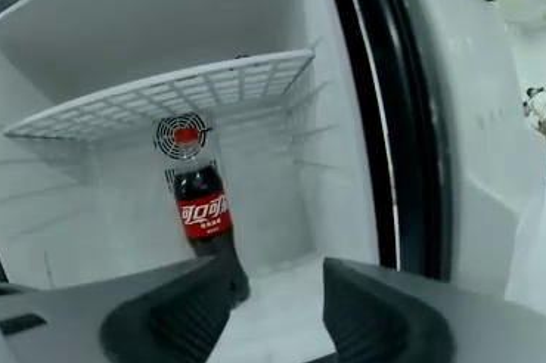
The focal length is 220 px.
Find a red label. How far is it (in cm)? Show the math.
Position in the image: (205, 217)
Opposite edges: (182, 221), (227, 212)
Apparent span = sqrt((227 - 182)**2 + (221 - 212)**2) = 46 px
Real span ~ 5.4 cm
Distance = focal length * real span / apparent span = 220 * 5.4 / 46 = 25.8 cm
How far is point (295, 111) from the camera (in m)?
0.311
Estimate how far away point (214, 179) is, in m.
0.261
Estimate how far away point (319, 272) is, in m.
0.321
